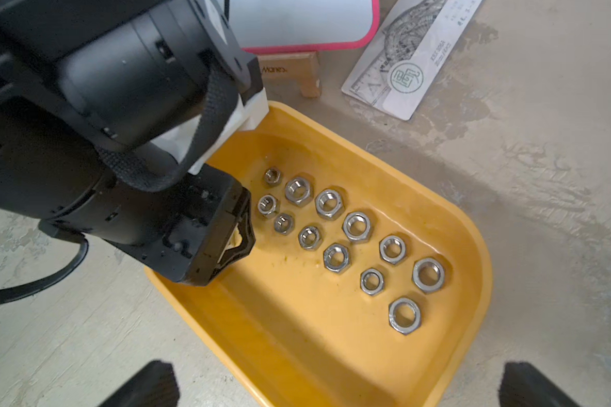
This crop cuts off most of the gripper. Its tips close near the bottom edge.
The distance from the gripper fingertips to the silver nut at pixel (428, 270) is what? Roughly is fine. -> 20 centimeters
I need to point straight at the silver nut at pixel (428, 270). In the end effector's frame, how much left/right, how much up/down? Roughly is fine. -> right by 7 centimeters / down by 9 centimeters
